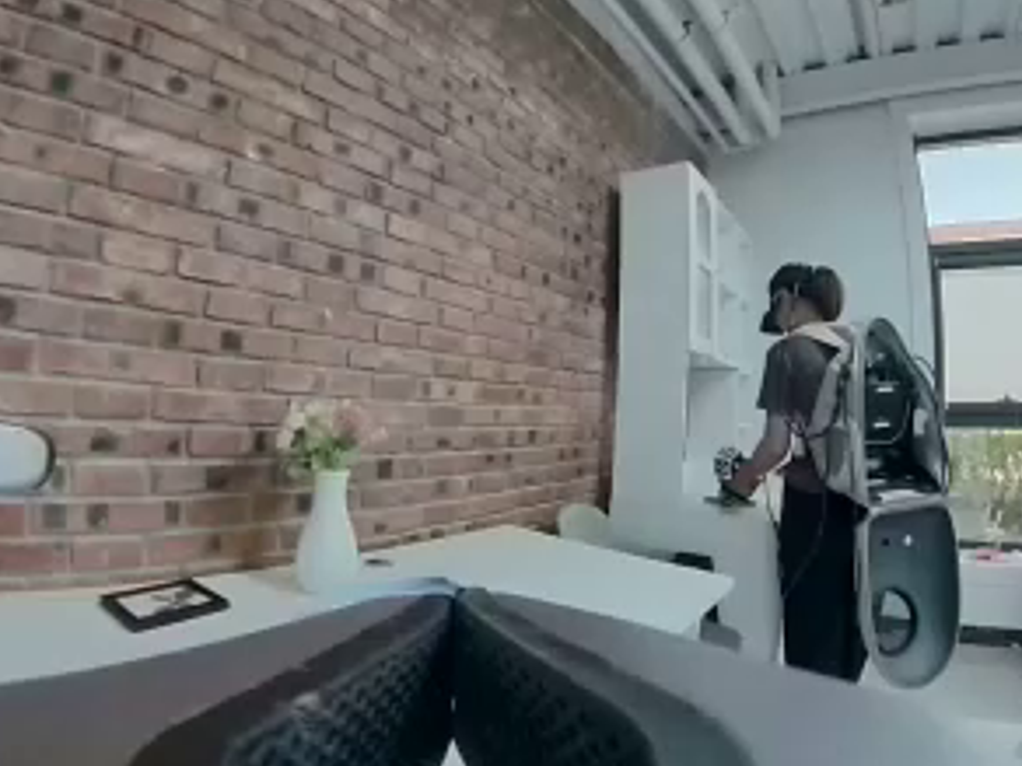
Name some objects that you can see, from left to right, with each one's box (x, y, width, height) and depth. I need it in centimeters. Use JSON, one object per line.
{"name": "black picture frame", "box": [102, 577, 129, 56], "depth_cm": 67.9}
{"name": "white vase", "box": [294, 469, 66, 126], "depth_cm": 81.5}
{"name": "white shelf cabinet", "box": [609, 164, 168, 497], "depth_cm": 171.0}

